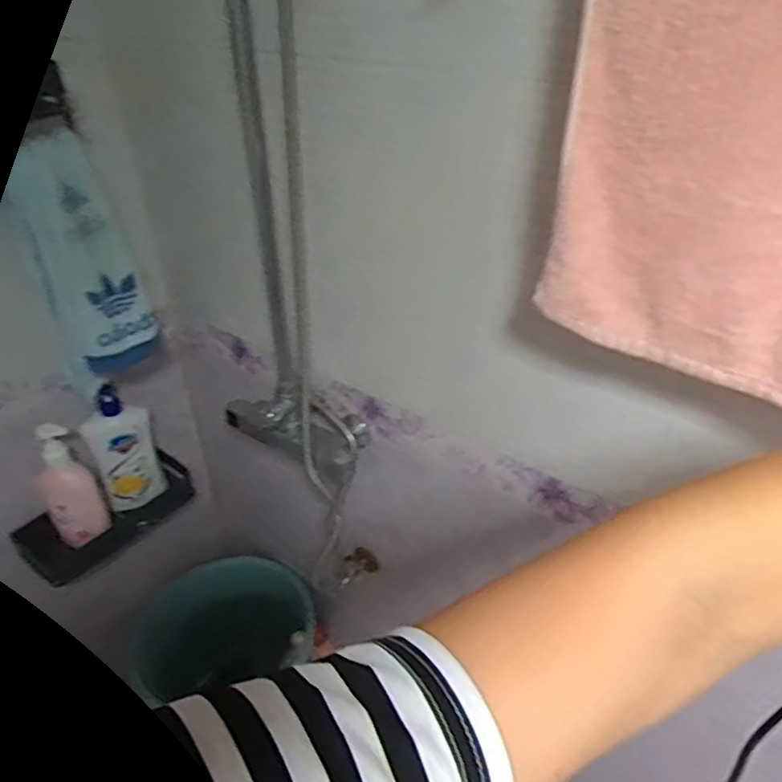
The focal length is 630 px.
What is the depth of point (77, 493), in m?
1.036
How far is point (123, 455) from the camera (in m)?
1.114
